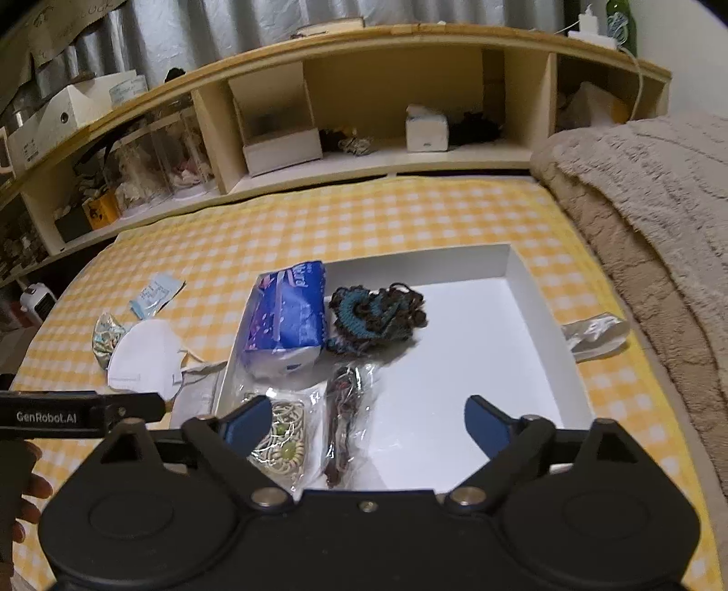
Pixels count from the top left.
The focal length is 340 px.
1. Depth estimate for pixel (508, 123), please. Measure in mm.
742
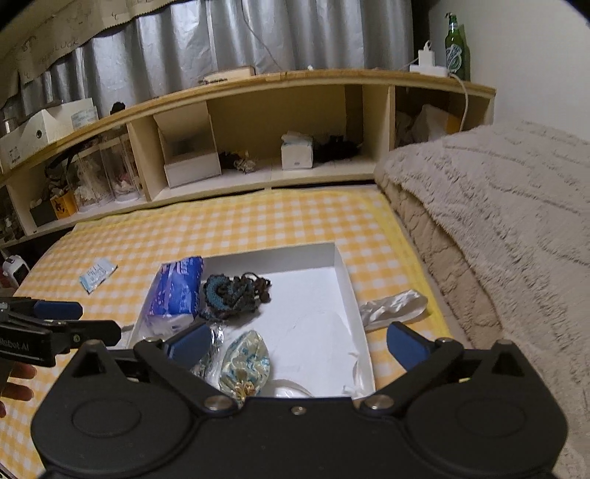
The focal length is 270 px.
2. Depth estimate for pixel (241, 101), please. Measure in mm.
788
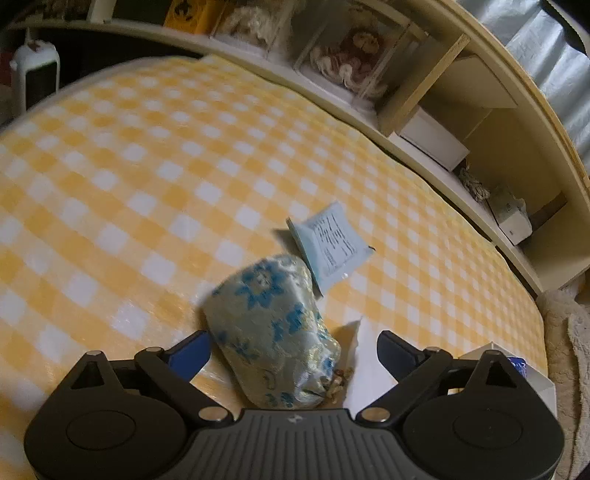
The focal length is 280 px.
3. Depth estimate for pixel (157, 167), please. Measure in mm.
200
